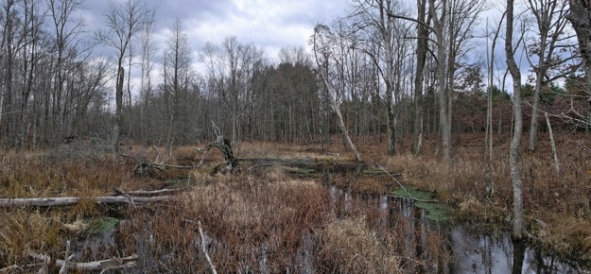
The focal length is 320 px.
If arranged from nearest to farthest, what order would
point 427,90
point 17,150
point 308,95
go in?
point 17,150
point 427,90
point 308,95

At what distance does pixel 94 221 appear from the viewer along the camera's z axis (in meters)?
6.77

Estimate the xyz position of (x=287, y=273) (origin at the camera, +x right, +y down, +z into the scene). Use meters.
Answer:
(-0.11, 1.95, 4.58)

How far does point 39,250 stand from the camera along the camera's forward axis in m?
4.41

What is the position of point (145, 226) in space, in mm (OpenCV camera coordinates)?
(-2950, 1752, 6277)

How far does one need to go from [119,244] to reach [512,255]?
669 cm

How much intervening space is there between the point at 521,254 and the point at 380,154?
15.2 m

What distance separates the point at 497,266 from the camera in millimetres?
5028

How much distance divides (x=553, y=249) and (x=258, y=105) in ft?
130

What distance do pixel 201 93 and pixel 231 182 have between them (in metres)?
41.5

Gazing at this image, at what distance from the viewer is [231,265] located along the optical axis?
4651mm

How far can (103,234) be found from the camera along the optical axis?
6.15m

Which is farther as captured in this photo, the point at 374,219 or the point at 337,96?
the point at 337,96

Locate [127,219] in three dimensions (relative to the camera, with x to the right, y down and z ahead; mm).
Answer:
(-3704, 1820, 7036)

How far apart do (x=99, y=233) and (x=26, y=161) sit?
24.5ft

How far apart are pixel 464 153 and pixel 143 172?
1820 centimetres

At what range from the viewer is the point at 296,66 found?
4088 centimetres

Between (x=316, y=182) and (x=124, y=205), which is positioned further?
(x=316, y=182)

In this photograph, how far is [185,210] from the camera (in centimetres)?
704

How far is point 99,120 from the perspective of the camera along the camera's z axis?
1884 inches

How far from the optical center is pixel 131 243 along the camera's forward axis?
214 inches

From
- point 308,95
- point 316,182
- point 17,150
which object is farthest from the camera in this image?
point 308,95

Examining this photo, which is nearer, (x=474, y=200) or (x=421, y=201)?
(x=474, y=200)
